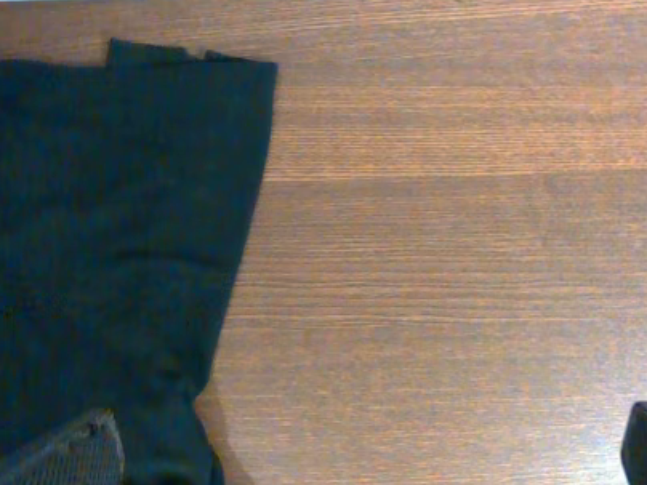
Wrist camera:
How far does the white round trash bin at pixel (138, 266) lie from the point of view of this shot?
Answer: white round trash bin not found
How far away from the viewer does the black garment at pixel (56, 248) sit?
Answer: 384 mm
